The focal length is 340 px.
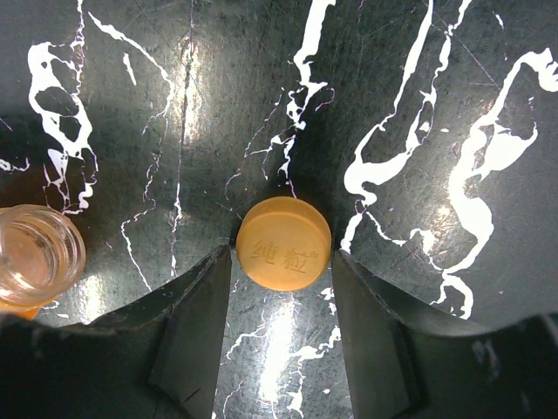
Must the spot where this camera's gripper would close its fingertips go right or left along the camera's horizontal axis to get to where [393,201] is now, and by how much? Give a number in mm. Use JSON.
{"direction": "right", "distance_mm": 47}

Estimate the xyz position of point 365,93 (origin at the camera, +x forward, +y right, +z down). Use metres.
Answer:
(0.122, 0.030, -0.043)

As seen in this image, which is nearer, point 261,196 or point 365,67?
point 365,67

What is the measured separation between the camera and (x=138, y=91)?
0.131 m

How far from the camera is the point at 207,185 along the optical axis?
0.474 ft

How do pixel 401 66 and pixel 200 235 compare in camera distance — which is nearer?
pixel 401 66

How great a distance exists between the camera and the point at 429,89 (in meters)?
0.119

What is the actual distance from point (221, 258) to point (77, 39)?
0.321 ft

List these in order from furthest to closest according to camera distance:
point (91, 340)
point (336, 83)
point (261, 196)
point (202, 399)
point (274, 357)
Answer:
point (274, 357) → point (261, 196) → point (336, 83) → point (202, 399) → point (91, 340)

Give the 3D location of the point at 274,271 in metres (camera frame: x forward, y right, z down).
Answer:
(0.140, -0.003, 0.024)

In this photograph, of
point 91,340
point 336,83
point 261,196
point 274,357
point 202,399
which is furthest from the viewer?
point 274,357

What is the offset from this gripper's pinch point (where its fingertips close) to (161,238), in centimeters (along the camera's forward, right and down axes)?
(1.0, -5.4, -0.7)

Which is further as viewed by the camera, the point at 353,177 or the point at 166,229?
the point at 166,229

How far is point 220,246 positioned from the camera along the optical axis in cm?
14.9

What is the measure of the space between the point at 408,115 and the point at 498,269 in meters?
0.079

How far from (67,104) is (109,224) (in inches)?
2.14

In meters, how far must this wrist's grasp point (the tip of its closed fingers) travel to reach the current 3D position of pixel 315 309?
0.037

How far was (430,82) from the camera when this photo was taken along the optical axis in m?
0.118

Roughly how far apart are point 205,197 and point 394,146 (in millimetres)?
80

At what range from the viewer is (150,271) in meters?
0.167

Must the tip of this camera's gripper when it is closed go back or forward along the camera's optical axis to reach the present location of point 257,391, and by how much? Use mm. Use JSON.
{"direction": "forward", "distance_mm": 47}

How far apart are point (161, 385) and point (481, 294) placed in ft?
0.464

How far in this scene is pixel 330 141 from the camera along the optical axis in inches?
5.16

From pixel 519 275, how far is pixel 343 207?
0.083 metres

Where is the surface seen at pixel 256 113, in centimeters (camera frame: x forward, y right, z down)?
(13.0, -1.0, -3.8)

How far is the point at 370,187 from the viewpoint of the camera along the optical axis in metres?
0.137

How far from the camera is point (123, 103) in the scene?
0.439ft
